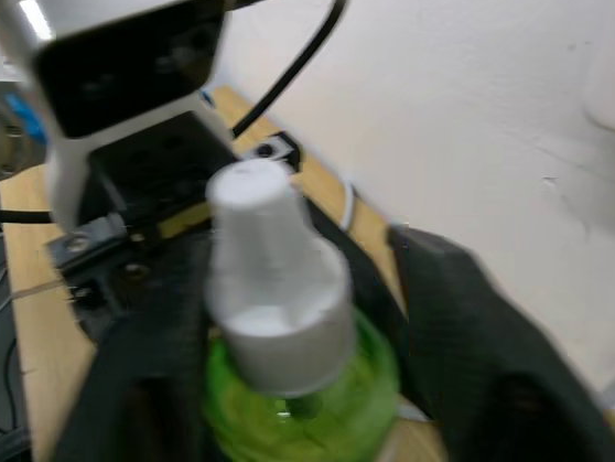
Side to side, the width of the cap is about 27 mm.
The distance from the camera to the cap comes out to 73 mm.
